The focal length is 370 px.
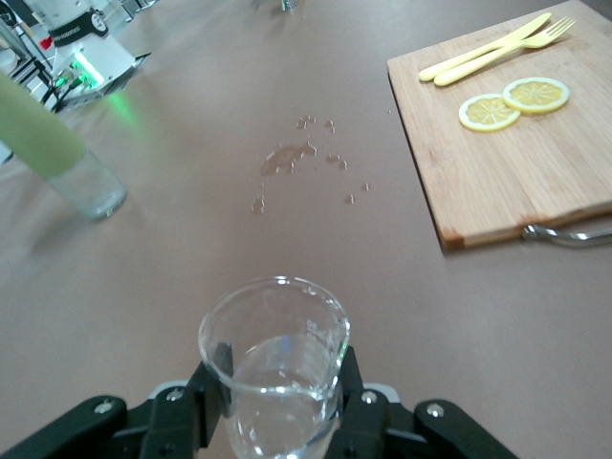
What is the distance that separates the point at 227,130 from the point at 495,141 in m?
0.39

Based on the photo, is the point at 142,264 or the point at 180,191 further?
the point at 180,191

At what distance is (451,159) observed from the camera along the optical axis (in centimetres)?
35.2

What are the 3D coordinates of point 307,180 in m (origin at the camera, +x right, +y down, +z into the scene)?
(-0.001, -0.059, 0.432)

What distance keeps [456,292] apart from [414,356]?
61 millimetres

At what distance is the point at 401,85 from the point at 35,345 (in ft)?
1.72

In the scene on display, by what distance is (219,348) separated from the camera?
157mm

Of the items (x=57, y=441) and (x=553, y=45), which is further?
(x=553, y=45)

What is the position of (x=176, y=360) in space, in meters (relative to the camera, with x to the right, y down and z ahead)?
(-0.120, 0.118, 0.334)

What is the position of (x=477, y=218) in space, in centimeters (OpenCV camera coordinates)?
(13.9, -1.0, 30.2)

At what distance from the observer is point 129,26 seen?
1318 mm

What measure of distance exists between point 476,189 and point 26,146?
508mm

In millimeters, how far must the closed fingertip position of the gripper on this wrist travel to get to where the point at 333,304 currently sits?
74

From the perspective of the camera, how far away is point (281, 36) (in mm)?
754

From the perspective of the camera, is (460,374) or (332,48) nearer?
(460,374)

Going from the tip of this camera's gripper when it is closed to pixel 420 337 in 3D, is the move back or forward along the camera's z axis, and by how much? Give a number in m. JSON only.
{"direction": "forward", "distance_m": 0.110}

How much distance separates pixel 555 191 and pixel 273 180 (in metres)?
0.29

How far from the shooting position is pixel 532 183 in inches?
12.03

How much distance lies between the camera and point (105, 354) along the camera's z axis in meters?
0.37

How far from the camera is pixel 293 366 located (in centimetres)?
15.7

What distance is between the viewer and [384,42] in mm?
583

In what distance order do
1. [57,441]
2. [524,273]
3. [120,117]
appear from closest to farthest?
[57,441] → [524,273] → [120,117]

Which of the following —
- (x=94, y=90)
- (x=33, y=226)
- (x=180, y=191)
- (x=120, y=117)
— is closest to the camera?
(x=180, y=191)

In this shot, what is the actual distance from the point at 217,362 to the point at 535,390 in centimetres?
20.3

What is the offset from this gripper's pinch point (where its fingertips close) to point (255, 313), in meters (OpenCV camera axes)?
(-0.014, -0.021, 0.011)

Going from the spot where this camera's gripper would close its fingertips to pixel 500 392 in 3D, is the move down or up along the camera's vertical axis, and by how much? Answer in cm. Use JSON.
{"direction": "down", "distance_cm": 4.3}

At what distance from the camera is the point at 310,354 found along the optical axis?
0.531ft
